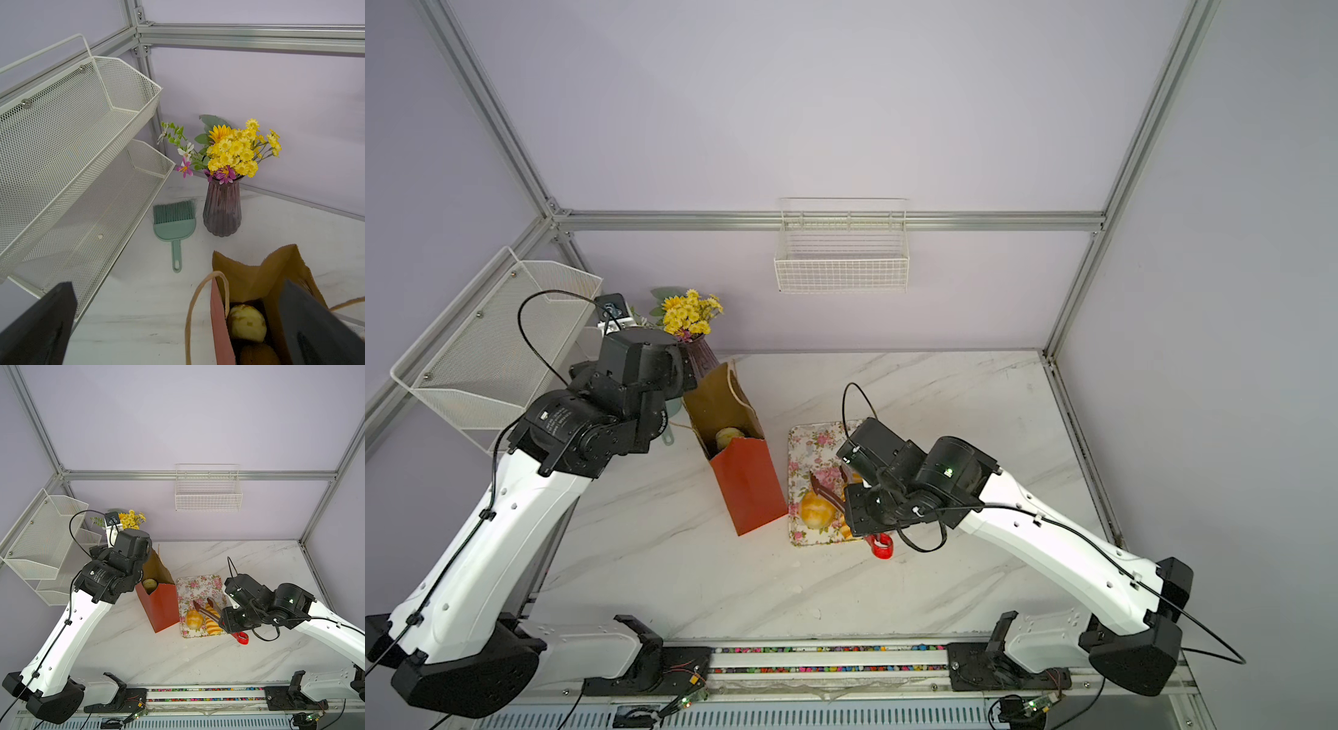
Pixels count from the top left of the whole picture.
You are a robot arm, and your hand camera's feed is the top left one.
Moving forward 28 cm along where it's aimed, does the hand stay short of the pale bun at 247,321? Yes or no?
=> No
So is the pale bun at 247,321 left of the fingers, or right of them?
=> Right
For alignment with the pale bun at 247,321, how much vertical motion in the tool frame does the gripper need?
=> Down by 27.6 cm
